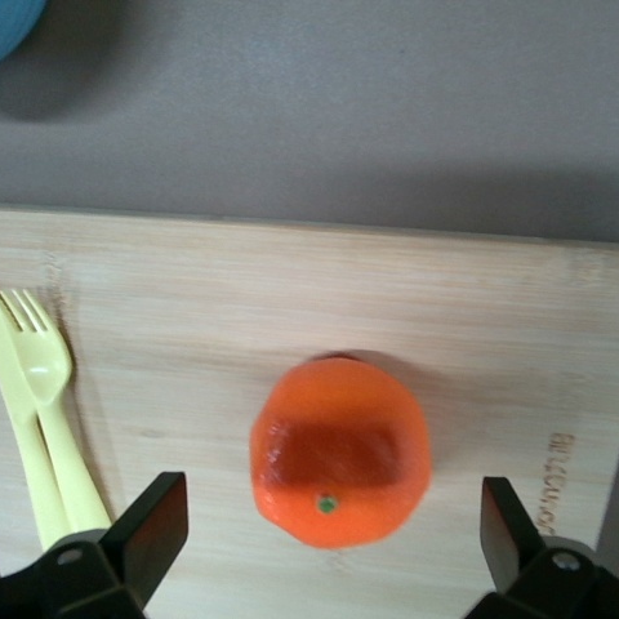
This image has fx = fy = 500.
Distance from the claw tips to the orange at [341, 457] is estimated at 0.8in.
